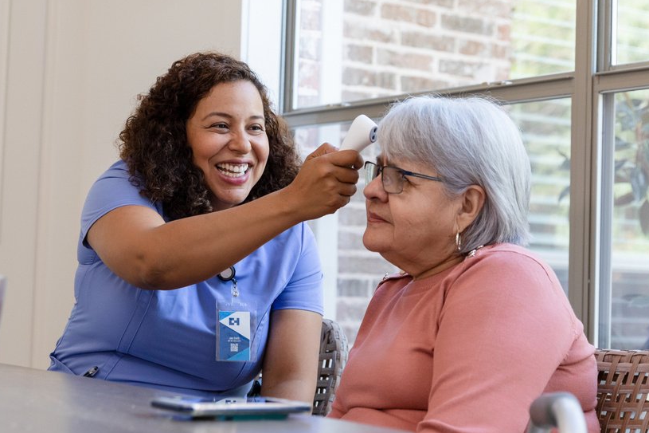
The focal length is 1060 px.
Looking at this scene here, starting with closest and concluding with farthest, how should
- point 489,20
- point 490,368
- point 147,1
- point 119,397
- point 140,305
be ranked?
point 119,397 → point 490,368 → point 140,305 → point 489,20 → point 147,1

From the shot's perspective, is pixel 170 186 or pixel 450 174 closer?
pixel 450 174

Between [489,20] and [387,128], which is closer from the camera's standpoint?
[387,128]

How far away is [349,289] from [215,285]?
1273 millimetres

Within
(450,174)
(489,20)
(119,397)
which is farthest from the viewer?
(489,20)

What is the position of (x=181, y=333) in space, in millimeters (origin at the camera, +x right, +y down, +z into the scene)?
(-285, 232, 2107)

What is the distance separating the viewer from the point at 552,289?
5.33 feet

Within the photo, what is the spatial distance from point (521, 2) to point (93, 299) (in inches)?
59.5

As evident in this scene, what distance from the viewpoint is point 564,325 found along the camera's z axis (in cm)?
158

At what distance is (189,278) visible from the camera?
192cm

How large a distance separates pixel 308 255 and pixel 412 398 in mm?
672

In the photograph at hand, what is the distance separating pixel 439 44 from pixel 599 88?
97 cm

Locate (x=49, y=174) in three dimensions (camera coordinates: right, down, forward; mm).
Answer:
(-1074, -165, 4108)

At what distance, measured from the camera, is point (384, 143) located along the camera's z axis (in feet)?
6.09

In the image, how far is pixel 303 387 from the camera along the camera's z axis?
214 centimetres

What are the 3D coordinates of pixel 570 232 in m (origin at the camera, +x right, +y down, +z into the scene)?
(0.56, 0.04, 2.46)

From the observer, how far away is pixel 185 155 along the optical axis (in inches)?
91.0

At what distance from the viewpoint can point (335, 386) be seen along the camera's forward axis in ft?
7.51

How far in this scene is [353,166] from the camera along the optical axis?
6.08 feet

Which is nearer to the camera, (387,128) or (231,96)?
(387,128)

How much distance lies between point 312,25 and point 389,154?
1.71 metres

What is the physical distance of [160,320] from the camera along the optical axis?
2.09 m

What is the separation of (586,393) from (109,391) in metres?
0.71
